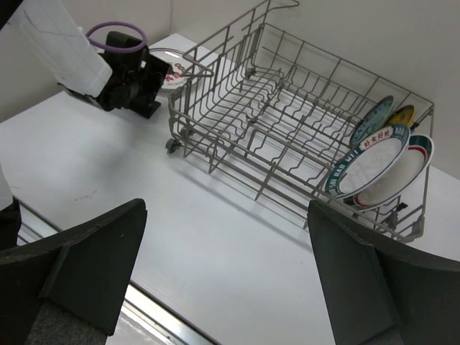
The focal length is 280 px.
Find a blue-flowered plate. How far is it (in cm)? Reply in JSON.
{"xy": [361, 129], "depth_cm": 74.9}
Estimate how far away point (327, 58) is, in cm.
76.0
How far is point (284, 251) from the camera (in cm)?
54.4
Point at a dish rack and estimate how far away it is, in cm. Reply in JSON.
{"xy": [269, 107], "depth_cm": 77.9}
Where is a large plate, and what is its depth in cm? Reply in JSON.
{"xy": [414, 161], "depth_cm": 52.2}
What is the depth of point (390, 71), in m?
0.704
